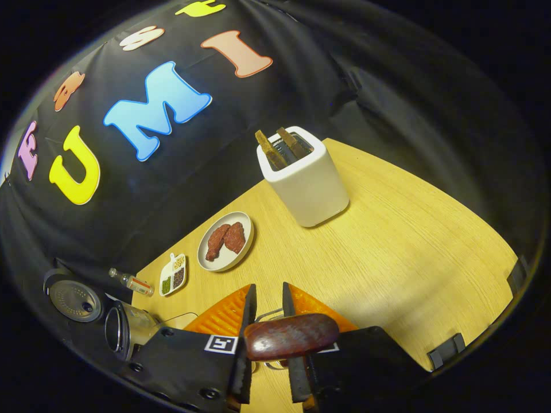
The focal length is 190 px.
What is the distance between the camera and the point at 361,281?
0.812ft

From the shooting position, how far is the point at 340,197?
33.3cm

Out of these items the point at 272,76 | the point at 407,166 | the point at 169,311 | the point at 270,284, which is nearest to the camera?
the point at 270,284

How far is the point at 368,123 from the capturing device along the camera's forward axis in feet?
2.085

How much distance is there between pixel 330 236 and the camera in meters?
0.345

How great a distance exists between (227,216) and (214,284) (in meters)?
0.241

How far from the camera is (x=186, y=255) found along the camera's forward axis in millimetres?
593

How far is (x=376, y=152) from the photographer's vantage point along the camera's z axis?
695 millimetres

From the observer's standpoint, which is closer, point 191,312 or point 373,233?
point 373,233

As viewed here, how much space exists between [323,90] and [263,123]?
1.003ft

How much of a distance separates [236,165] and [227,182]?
8.0cm

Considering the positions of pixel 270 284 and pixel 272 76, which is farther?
pixel 272 76

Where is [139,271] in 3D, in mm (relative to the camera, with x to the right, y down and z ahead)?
(-749, 406, 751)

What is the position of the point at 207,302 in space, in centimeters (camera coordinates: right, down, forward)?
(-17.0, 27.5, 38.3)

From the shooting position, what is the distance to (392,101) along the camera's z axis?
476 millimetres

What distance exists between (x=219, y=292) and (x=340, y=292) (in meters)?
0.289

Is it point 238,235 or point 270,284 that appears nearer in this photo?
point 270,284

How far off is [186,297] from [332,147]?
0.709 m

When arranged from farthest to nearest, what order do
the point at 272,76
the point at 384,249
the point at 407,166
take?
1. the point at 407,166
2. the point at 272,76
3. the point at 384,249

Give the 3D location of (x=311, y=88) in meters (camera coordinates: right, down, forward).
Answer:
(0.150, -0.539, 0.583)

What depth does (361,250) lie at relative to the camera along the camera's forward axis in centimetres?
28.6

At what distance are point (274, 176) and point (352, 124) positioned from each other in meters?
0.598

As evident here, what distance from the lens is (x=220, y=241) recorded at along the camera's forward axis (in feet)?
1.671
